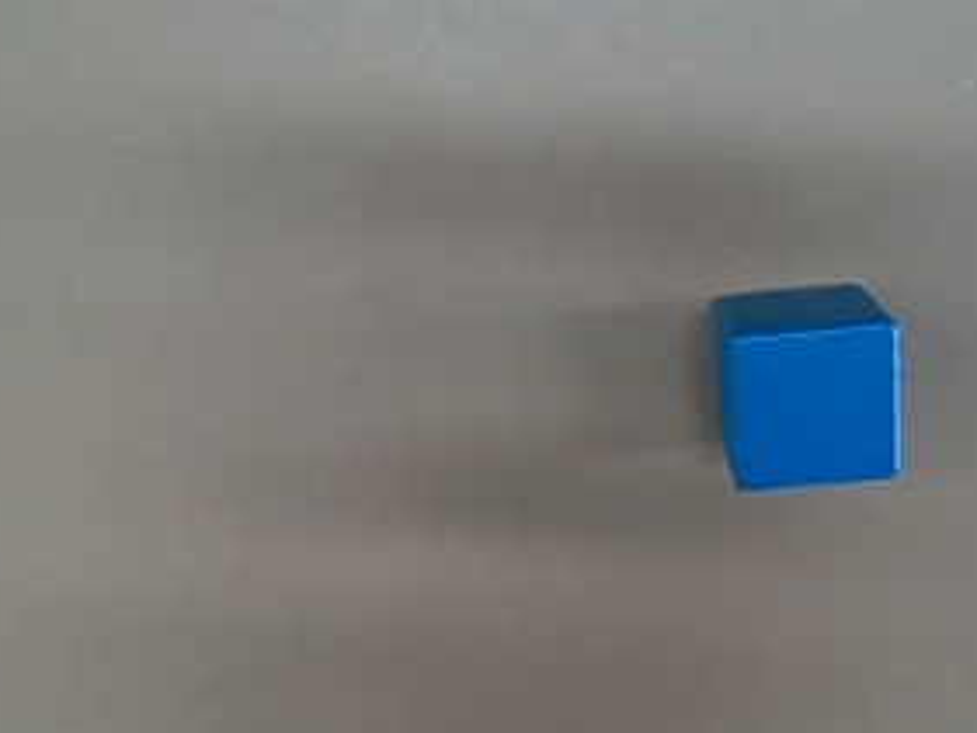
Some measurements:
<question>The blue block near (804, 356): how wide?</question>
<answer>5.1 cm.</answer>
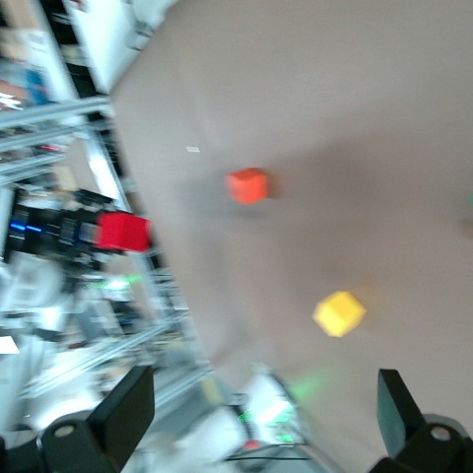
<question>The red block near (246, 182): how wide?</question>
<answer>7.8 cm.</answer>
